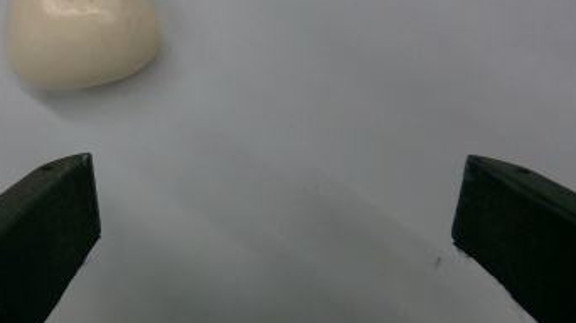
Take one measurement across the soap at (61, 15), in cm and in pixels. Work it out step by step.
Real span ≈ 4.7 cm
Endpoints: (5, 15), (154, 15)
Span in pixels = 154 - 5 = 149 px
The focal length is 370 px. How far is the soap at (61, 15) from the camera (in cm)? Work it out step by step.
Depth = focal length · real span / span in pixels = 370 · 4.7 / 149 = 11.7 cm
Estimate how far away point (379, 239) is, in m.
0.135
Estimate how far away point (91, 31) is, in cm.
11.4
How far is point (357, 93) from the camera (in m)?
0.147
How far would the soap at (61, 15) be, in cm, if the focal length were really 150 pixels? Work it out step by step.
Depth = focal length · real span / span in pixels = 150 · 4.7 / 149 = 4.7 cm
